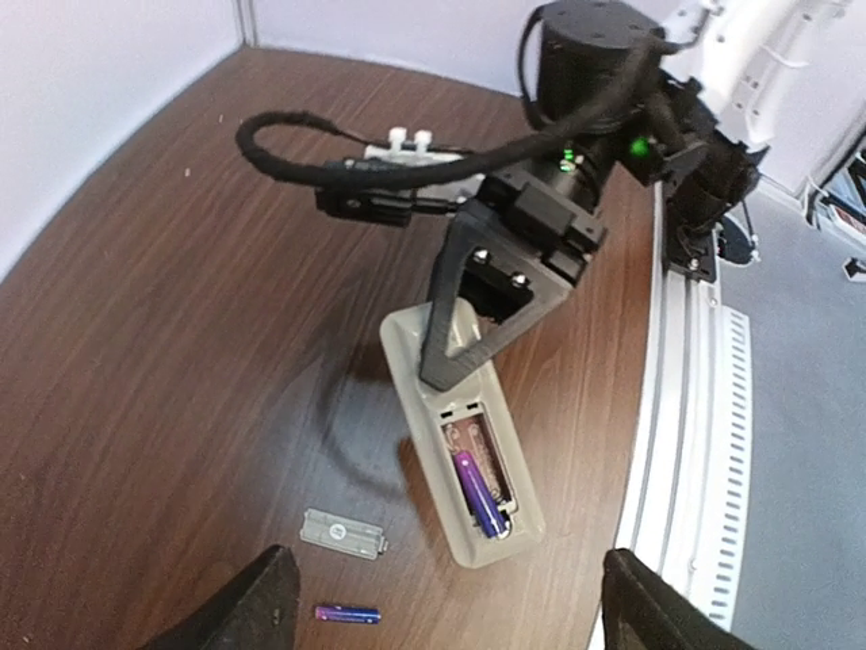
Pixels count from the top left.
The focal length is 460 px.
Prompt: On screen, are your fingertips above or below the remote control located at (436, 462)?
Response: below

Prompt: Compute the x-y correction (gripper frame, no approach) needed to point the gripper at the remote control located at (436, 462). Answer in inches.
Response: 0.2 inches left, 2.0 inches down

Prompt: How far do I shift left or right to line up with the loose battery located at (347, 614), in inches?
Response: 2.7 inches left

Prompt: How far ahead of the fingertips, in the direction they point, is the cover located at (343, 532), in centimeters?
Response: approx. 15.1 centimeters

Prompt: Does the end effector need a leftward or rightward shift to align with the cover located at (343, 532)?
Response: left

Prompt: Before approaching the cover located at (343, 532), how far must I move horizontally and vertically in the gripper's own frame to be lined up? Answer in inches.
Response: 2.9 inches left, 6.3 inches down

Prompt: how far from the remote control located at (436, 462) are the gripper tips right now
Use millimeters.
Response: approx. 115 millimeters

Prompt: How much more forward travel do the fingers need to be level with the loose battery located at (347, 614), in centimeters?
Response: approx. 10.1 centimeters

